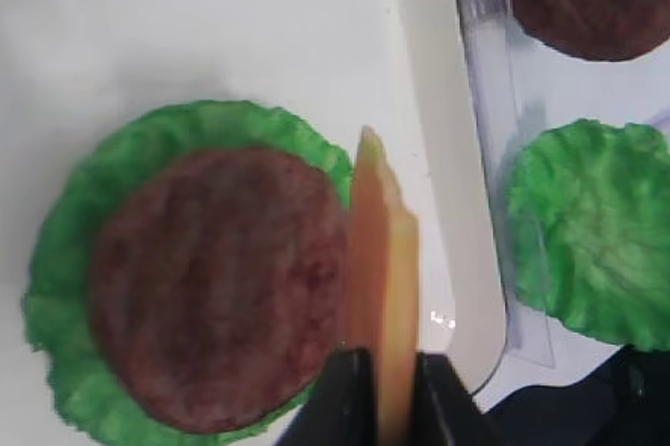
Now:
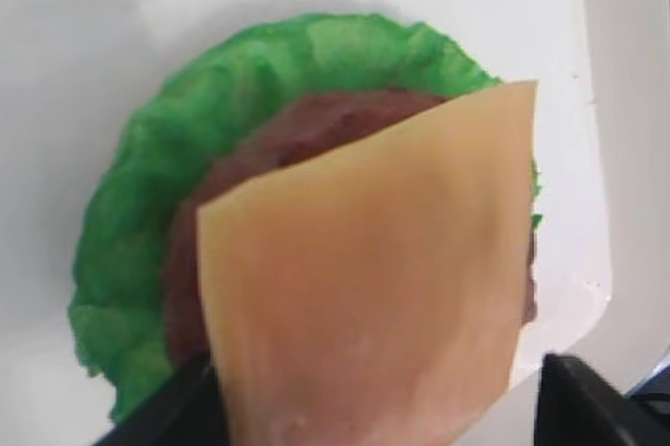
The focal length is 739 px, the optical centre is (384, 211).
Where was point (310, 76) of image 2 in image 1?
[200, 139]
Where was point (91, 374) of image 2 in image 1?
[35, 349]
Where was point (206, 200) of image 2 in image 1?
[122, 218]
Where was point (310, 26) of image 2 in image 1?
[200, 108]
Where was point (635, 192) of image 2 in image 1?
[464, 242]
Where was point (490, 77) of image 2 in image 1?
[331, 145]
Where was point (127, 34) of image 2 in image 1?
[71, 113]
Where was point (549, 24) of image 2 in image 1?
[383, 114]
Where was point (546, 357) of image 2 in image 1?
on the gripper
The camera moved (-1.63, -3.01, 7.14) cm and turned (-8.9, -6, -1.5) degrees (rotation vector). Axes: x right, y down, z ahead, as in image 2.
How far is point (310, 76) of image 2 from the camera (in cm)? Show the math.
In image 1: (200, 139)
Lens distortion: small
With the camera's turn undone = (200, 139) rotated by (8.9, 6, 1.5) degrees = (280, 19)
Disparity in y = 19 - 76 = -57 px
Pixels from centre = 19 - 211 = -192 px
Depth = (focal length · move down - pixels from centre · move ahead) / disparity = (739 · (-3.01) - (-192) · 7.14) / (-57) = (-2224.39 - (-1370.88)) / (-57) = -853.51 / (-57) = 15.0 cm
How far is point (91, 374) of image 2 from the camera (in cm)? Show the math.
In image 1: (35, 349)
Lens distortion: small
With the camera's turn undone = (35, 349) rotated by (8.9, 6, 1.5) degrees = (128, 222)
Disparity in y = 222 - 374 = -152 px
Pixels from centre = 222 - 211 = 11 px
Depth = (focal length · move down - pixels from centre · move ahead) / disparity = (739 · (-3.01) - 11 · 7.14) / (-152) = (-2224.39 - 78.54) / (-152) = -2302.93 / (-152) = 15.2 cm
